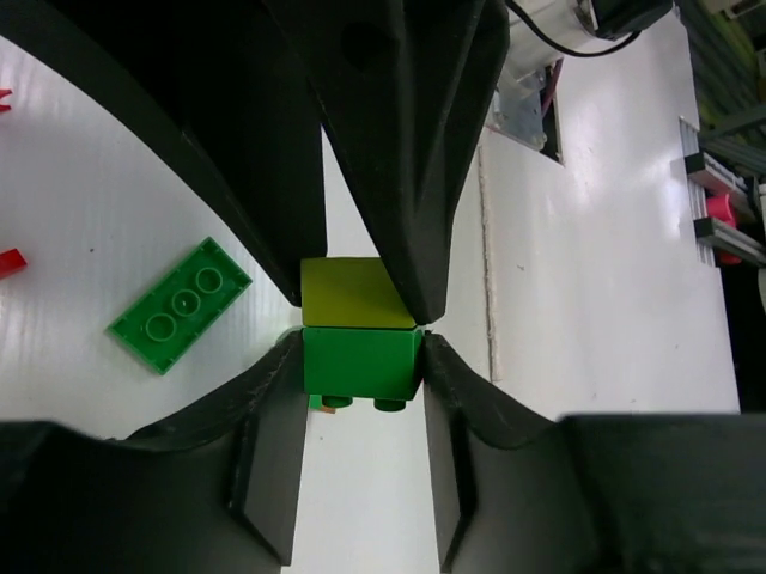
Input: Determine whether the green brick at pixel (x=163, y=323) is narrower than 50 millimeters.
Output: yep
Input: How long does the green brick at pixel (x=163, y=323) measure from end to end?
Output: ~63 millimeters
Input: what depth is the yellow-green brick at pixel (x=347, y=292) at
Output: ~127 millimeters
